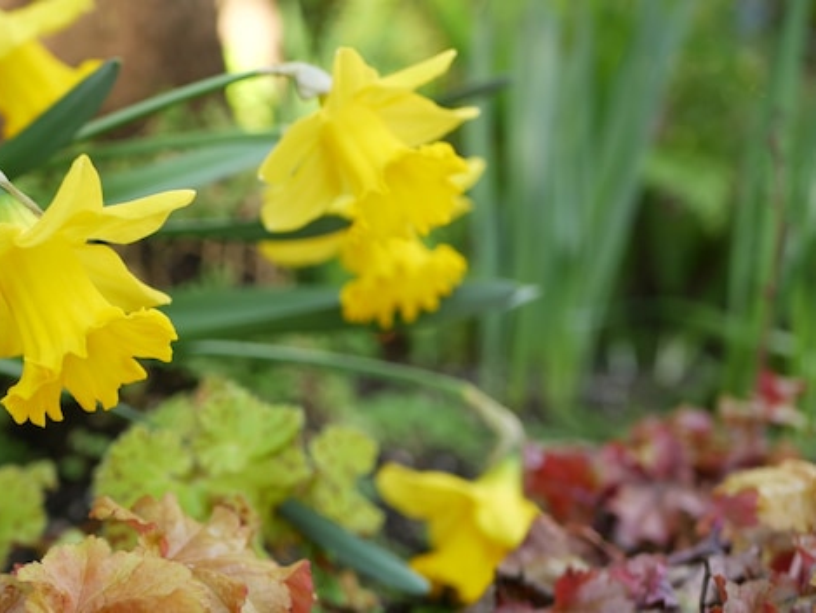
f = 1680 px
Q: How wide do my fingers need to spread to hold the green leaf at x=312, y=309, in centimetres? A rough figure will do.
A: About 1 centimetre, judging by the image.
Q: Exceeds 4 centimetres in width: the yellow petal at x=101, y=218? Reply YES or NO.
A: NO.
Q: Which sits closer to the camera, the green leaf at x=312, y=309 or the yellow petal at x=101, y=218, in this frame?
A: I'd say the yellow petal.
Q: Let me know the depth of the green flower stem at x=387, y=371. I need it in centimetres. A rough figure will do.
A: Somewhere near 46 centimetres.
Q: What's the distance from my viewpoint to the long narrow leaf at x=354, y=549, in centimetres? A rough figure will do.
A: The camera is 42 centimetres from the long narrow leaf at x=354, y=549.
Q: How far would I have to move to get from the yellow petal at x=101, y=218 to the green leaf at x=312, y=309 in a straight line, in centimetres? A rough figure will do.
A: About 16 centimetres, straight-line.
